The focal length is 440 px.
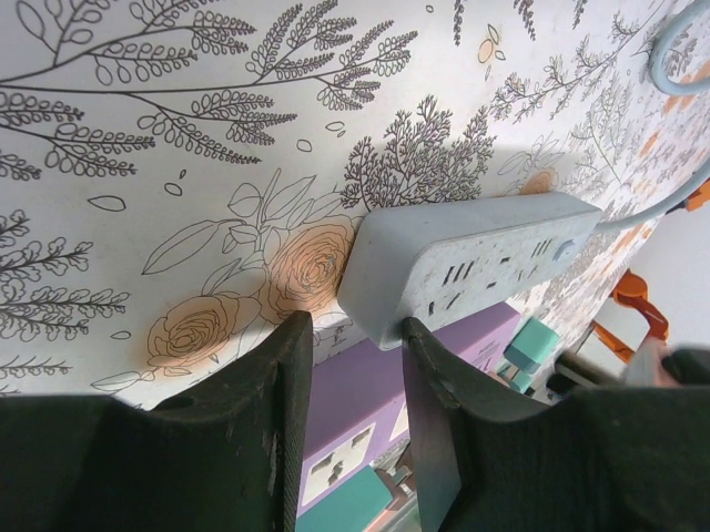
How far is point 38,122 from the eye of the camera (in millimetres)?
72

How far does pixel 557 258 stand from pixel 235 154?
0.625 feet

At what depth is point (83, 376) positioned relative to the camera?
0.106m

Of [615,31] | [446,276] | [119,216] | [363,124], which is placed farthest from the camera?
[615,31]

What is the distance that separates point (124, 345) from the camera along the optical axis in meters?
0.109

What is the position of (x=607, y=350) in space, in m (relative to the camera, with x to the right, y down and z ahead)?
(0.461, 0.151, 0.774)

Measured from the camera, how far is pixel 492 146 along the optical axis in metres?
0.176

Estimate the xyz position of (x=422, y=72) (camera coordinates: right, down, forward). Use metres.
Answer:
(0.021, -0.056, 0.125)

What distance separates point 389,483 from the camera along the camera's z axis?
1.110 ft

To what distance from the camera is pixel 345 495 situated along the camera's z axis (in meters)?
0.243

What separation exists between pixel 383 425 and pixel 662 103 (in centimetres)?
29.4

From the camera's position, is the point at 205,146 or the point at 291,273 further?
the point at 291,273

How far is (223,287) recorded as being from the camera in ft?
0.397

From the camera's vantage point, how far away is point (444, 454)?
7.0 centimetres

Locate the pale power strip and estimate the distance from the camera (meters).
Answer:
(466, 261), 0.152 meters

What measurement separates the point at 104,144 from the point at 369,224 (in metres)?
0.081

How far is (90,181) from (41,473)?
0.066 metres

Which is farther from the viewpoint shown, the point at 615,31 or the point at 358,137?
the point at 615,31
